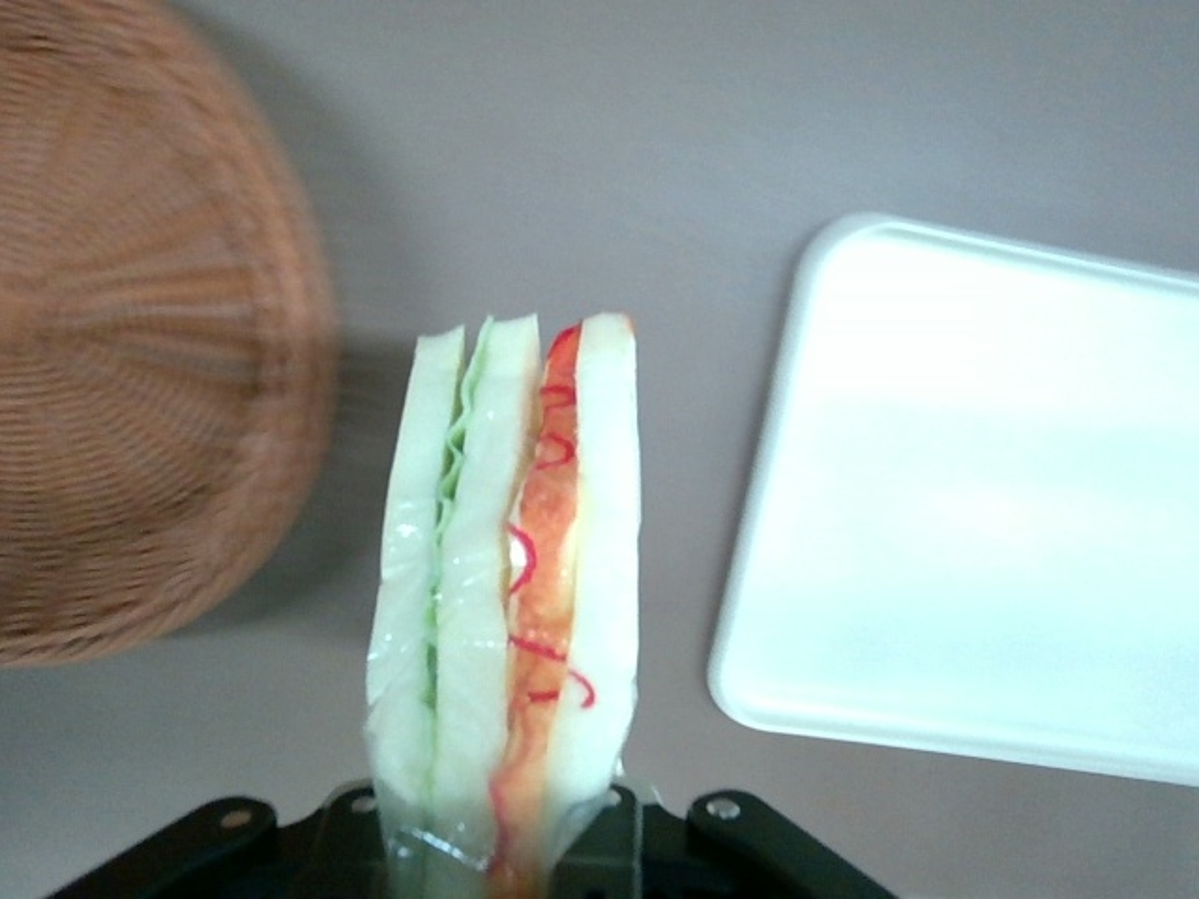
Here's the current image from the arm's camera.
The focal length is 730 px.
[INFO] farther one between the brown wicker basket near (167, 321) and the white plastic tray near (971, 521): the white plastic tray
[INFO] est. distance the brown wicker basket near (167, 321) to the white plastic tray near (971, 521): 395 mm
